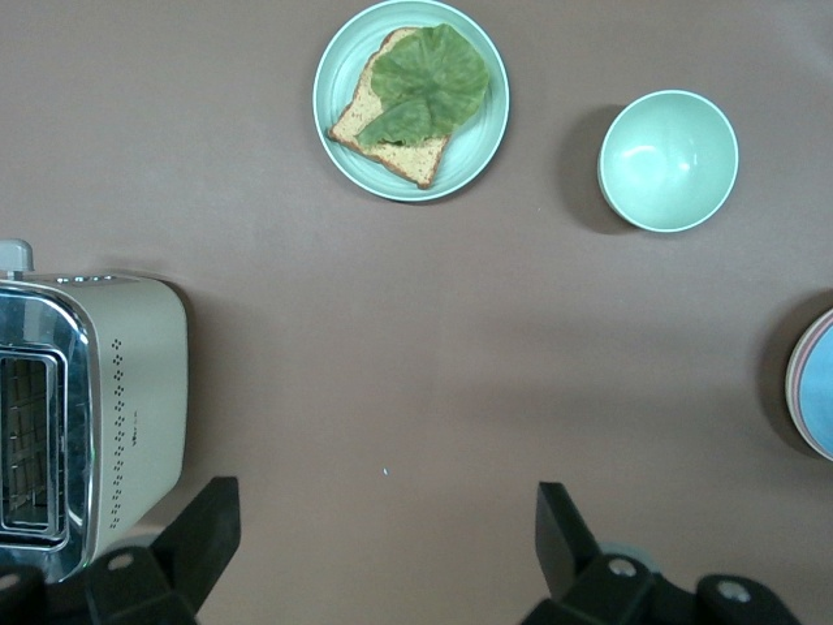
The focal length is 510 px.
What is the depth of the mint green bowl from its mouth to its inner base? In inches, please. 1.7 inches
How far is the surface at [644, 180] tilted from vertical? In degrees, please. 86 degrees
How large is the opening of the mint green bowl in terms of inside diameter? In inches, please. 4.8 inches
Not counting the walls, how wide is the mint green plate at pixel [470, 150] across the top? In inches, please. 7.5 inches
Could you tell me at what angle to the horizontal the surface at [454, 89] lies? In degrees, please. 2 degrees
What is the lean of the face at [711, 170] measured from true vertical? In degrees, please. 35 degrees
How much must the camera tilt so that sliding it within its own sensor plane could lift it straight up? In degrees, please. 84 degrees
